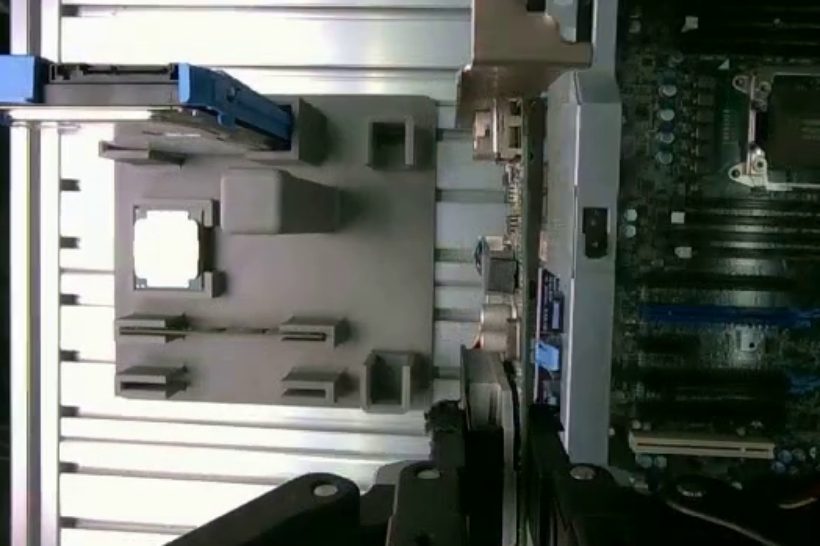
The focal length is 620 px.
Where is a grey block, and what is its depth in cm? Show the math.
Location: (263, 201)
Edge pixels: (280, 169), (280, 233)
Apparent size = 233 - 169 = 64 px
Real size: about 2.8 cm
Depth = focal length * real size / apparent size = 620 * 2.8 / 64 = 27.1 cm
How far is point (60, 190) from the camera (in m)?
0.429
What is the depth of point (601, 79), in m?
0.246
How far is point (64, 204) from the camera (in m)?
0.429
